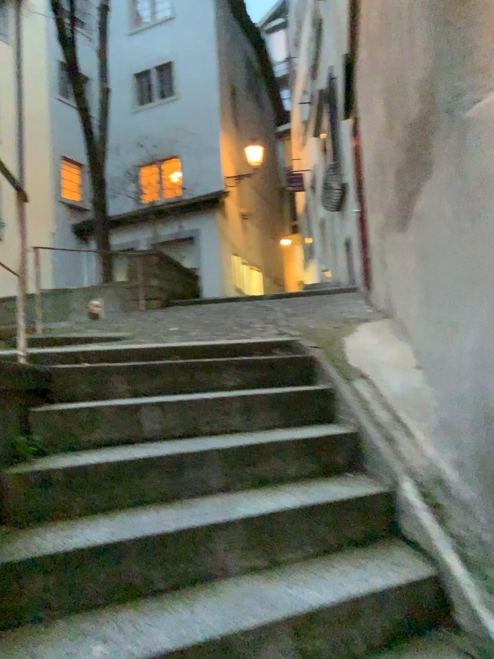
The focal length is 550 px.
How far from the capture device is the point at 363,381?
2.79 meters

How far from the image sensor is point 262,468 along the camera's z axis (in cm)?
218

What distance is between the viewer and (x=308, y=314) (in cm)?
462

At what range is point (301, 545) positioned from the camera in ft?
5.99

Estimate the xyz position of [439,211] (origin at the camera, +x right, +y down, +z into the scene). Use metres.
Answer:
(0.78, -0.44, 2.19)

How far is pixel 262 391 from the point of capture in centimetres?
267

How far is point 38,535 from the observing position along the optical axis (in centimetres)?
171

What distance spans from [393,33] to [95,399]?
2.38 metres

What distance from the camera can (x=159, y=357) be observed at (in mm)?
2893

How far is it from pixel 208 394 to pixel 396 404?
883 mm

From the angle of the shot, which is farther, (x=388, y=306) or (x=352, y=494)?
(x=388, y=306)

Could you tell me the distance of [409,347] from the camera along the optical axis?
9.84ft

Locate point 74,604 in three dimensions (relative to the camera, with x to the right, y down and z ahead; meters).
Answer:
(-0.48, 0.78, 1.52)

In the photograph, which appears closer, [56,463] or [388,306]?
[56,463]

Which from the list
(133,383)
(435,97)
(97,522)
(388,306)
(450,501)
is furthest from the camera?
(388,306)

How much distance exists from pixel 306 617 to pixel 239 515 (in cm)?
44

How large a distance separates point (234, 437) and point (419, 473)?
28.8 inches

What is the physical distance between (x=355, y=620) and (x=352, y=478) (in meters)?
0.71

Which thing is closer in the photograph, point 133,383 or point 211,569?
point 211,569

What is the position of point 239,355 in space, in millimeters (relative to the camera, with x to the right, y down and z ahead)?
(-38, 187, 3104)

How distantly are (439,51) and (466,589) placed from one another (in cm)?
177

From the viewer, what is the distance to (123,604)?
1565mm

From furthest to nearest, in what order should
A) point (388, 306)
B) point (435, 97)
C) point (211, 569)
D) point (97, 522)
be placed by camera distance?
point (388, 306) > point (435, 97) > point (97, 522) > point (211, 569)
